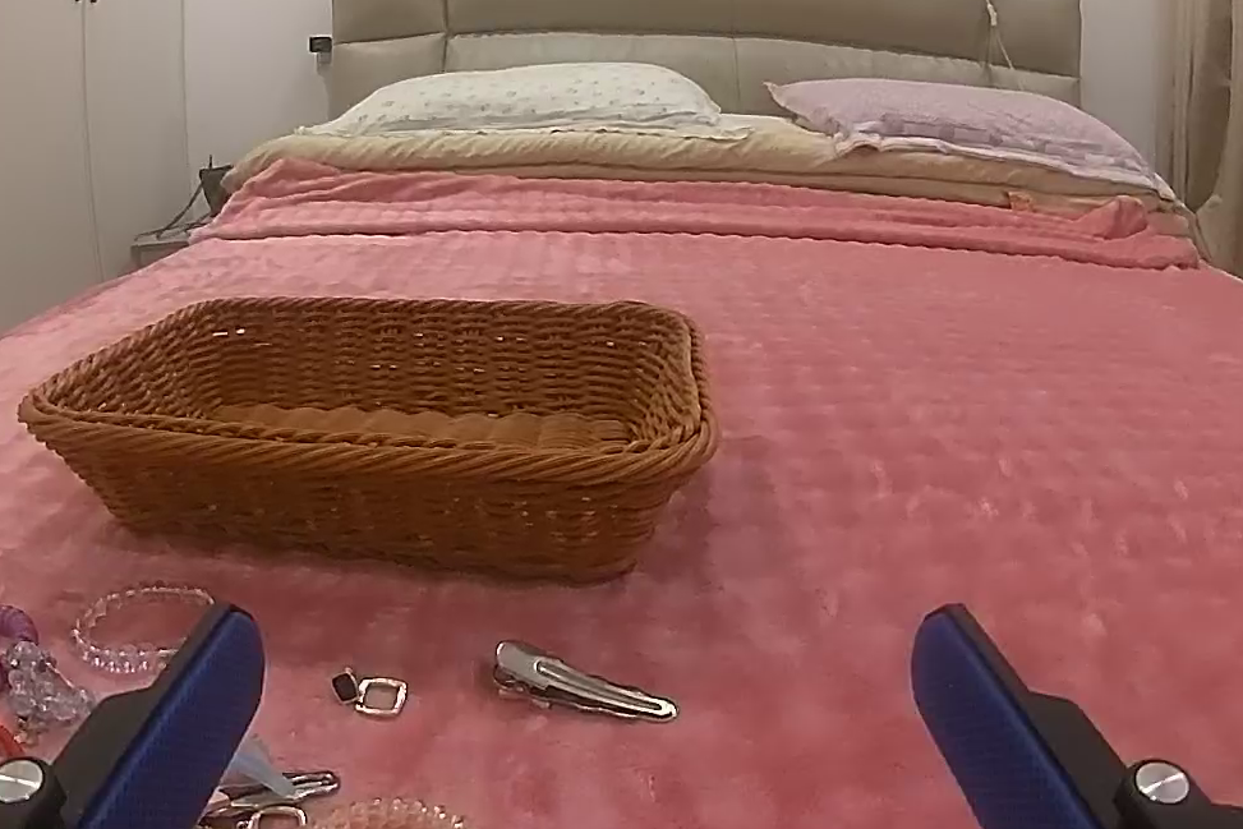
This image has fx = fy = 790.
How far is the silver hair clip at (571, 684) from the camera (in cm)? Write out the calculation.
Real size: about 5.7 cm
Edges: (493, 662), (677, 715)
Size in the image = sqrt((677 - 493)^2 + (715 - 662)^2) = 191 px
Distance = focal length * real size / size in the image = 790 * 5.7 / 191 = 23.6 cm
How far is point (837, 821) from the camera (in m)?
0.177
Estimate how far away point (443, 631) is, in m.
0.256
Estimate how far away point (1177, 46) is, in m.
1.617
